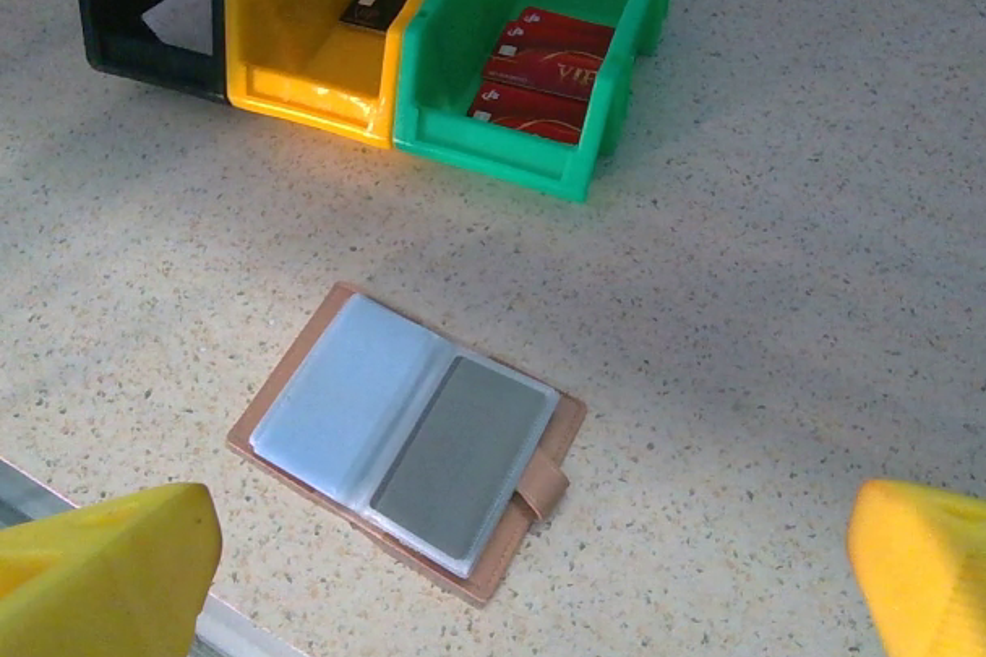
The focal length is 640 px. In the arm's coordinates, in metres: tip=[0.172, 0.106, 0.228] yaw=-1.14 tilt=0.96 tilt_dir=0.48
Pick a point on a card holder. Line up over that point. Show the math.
Card holder: pixel (409, 409)
Where the gripper would land: (566, 590)
Offset right in the picture ≈ -0.075 m
Offset up in the picture ≈ 0.083 m
Picture right, in the arm's axes = (cos(yaw), sin(yaw)) = (cos(-1.14), sin(-1.14)) = (0.418, -0.909)
Picture up, in the arm's axes = (-sin(yaw), cos(yaw)) = (0.909, 0.418)
Move = offset right × picture right + offset up × picture up = -0.075 × (0.418, -0.909) + 0.083 × (0.909, 0.418) = (0.044, 0.103) m
New position = tip + move = (0.172, 0.106) + (0.044, 0.103) = (0.216, 0.209) m
Length of the move = √(0.044² + 0.103²) = 0.112 m
Lined up before moving (within 0.02 m)? 0.112 ≥ 0.02, so no
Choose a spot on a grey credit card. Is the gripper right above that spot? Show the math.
Grey credit card: pixel (448, 484)
Where the gripper would land: (566, 590)
Offset right in the picture ≈ -0.054 m
Offset up in the picture ≈ 0.046 m
Picture right, in the arm's axes = (cos(yaw), sin(yaw)) = (cos(-1.14), sin(-1.14)) = (0.418, -0.909)
Picture up, in the arm's axes = (-sin(yaw), cos(yaw)) = (0.909, 0.418)
Move = offset right × picture right + offset up × picture up = -0.054 × (0.418, -0.909) + 0.046 × (0.909, 0.418) = (0.019, 0.068) m
New position = tip + move = (0.172, 0.106) + (0.019, 0.068) = (0.191, 0.174) m
Length of the move = √(0.019² + 0.068²) = 0.071 m
Lined up (within 0.02 m)? 0.071 ≥ 0.02, so no
